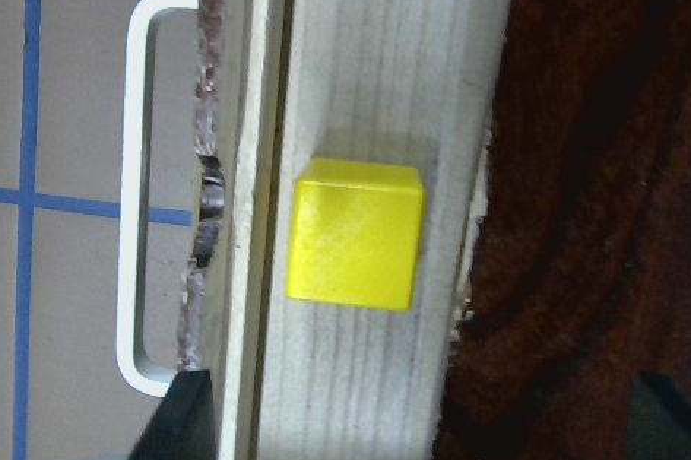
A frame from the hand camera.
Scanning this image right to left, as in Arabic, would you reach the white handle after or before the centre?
After.

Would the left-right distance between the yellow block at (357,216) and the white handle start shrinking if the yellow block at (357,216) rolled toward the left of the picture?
Yes.

